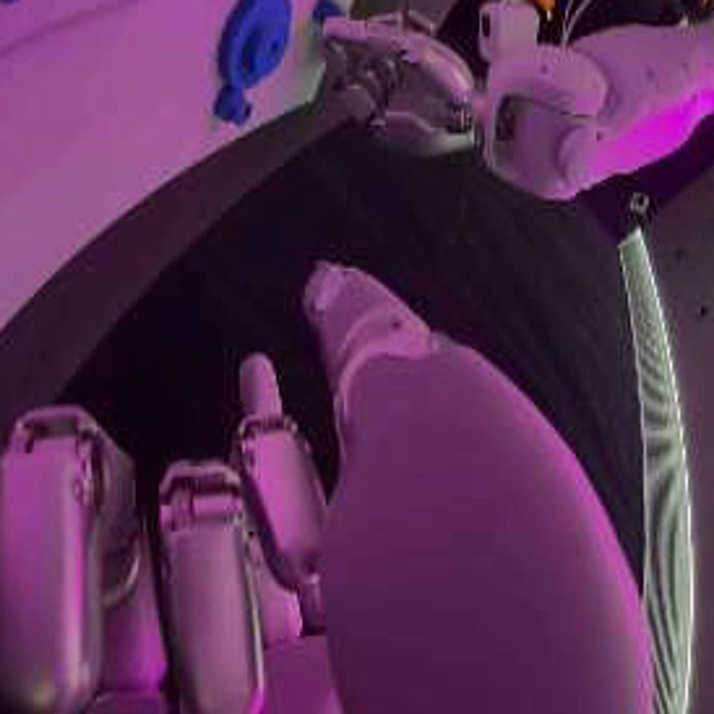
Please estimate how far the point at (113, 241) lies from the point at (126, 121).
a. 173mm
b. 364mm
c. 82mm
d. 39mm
c
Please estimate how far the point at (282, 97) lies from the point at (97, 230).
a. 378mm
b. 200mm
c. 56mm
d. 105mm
b
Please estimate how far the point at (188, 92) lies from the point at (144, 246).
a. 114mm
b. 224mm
a
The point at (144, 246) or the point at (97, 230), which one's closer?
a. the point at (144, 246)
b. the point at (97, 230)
b
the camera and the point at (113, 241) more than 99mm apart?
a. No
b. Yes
b
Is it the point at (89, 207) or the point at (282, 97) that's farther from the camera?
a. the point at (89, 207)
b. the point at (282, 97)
b
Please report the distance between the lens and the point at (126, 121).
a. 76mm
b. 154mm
b
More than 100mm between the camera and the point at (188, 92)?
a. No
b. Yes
b
